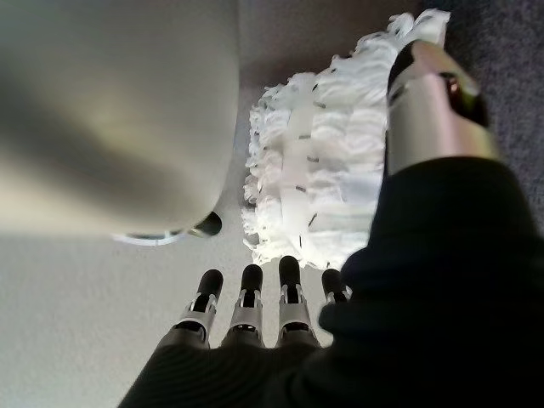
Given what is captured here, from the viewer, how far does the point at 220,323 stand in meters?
0.533

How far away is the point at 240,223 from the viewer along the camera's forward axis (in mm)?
527

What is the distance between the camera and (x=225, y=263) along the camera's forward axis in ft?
1.722

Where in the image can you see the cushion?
[322,171]
